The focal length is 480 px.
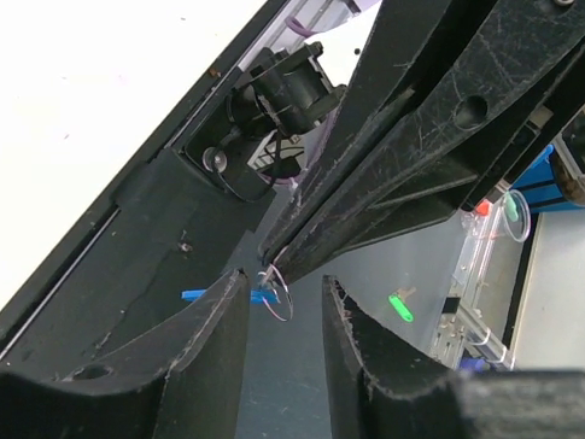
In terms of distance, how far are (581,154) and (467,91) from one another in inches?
53.34

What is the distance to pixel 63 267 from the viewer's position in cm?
43.3

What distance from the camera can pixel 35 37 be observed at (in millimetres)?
444

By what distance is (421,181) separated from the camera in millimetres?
162

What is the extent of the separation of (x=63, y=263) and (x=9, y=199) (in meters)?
0.072

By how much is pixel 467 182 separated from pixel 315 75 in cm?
31.1

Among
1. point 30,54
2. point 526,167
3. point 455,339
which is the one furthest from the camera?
point 455,339

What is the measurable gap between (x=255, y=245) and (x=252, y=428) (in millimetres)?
207

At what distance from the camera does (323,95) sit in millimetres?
461

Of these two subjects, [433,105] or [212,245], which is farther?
[212,245]

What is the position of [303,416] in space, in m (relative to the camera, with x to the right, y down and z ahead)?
(0.013, 0.240, 0.572)

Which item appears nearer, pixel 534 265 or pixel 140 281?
pixel 140 281

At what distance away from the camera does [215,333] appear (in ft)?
0.314

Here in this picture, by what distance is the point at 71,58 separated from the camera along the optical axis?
46.2 cm

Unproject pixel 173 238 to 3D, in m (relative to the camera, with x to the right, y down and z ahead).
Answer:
(-0.125, 0.020, 0.500)

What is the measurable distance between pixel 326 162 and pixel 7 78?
39.6cm

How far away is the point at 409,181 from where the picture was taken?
16.1 cm

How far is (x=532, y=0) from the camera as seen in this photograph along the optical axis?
11.3 cm

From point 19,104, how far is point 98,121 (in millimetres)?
69

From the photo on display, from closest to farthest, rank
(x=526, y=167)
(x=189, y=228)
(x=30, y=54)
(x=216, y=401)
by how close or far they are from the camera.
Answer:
(x=216, y=401) < (x=526, y=167) < (x=30, y=54) < (x=189, y=228)

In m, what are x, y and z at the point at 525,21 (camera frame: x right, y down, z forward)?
(0.057, -0.049, 0.116)

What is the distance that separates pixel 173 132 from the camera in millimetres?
523

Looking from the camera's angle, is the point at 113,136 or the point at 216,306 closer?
the point at 216,306
